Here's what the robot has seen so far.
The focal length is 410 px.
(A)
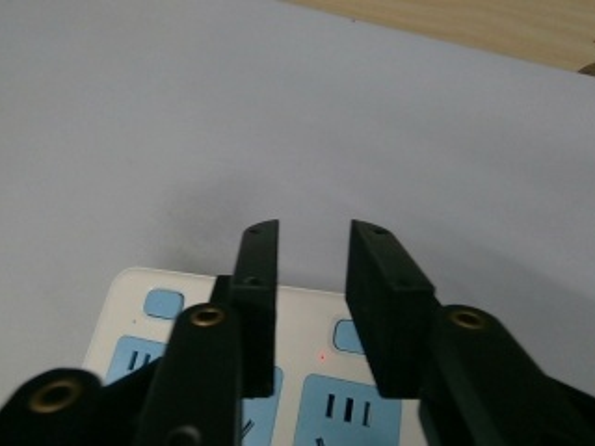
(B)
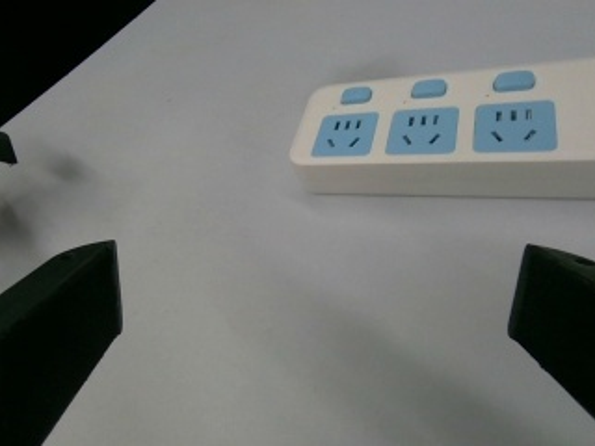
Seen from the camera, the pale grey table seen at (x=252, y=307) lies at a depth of 222 millimetres.
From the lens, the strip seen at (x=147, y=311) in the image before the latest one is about 172 millimetres away.
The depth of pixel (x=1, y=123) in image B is 574 millimetres.
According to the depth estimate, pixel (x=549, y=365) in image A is 158 millimetres from the camera.
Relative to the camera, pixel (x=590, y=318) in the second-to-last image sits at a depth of 161 millimetres.
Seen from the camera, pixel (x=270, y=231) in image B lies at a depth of 248 millimetres.
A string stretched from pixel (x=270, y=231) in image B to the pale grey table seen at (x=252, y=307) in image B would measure 50 millimetres.
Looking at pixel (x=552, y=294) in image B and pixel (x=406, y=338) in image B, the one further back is pixel (x=406, y=338) in image B.
